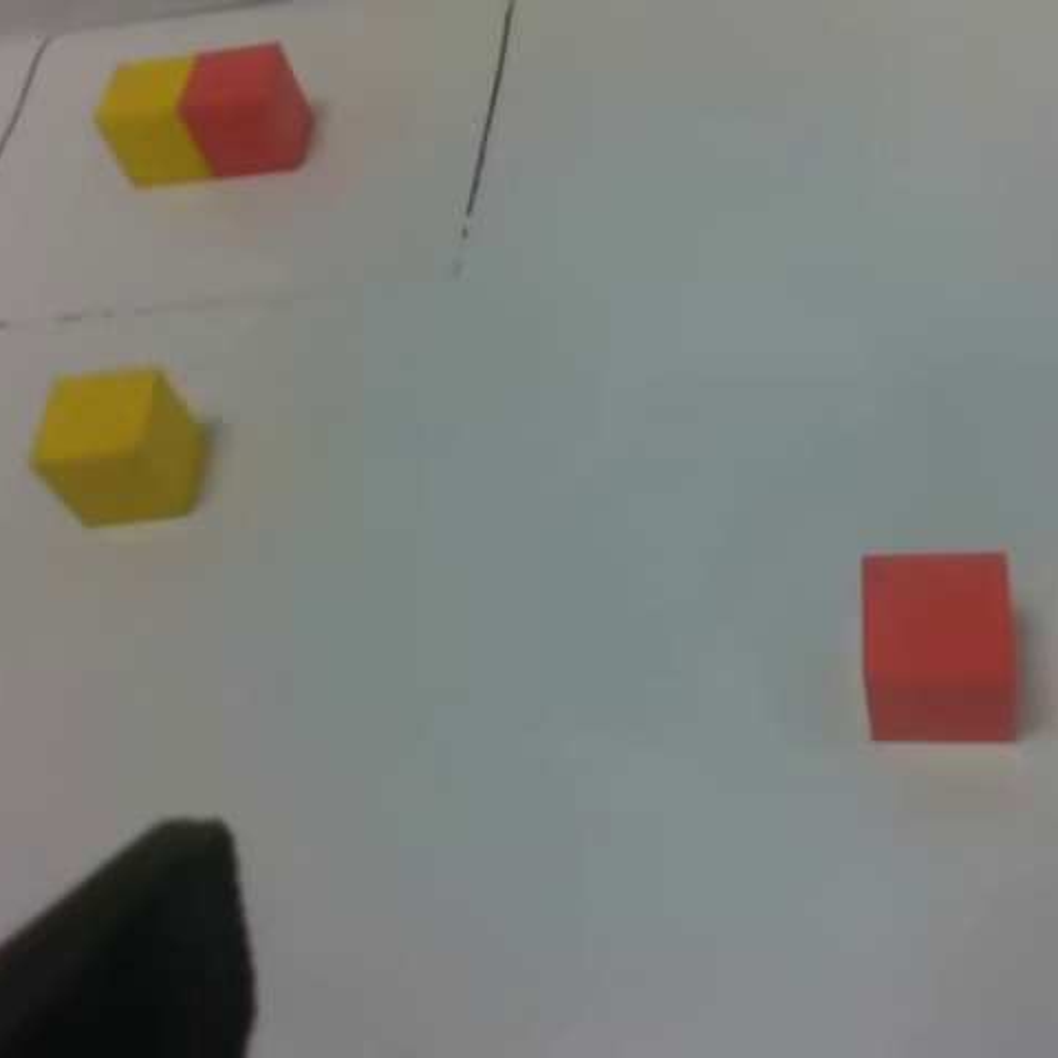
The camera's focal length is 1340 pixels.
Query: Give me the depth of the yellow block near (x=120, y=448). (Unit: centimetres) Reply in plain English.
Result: The yellow block near (x=120, y=448) sits 45.9 cm from the camera.
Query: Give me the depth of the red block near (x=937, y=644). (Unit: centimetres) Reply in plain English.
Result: The red block near (x=937, y=644) sits 36.3 cm from the camera.
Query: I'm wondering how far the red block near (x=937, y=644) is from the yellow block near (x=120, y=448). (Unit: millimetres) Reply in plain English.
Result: Measured point to point, the yellow block near (x=120, y=448) and the red block near (x=937, y=644) are 281 mm apart.
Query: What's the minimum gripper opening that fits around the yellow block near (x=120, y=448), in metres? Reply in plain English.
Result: Side to side, the width of the yellow block near (x=120, y=448) is about 0.062 m.
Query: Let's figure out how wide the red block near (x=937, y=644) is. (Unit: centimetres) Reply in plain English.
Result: Edge to edge, the red block near (x=937, y=644) spans 4.1 cm.
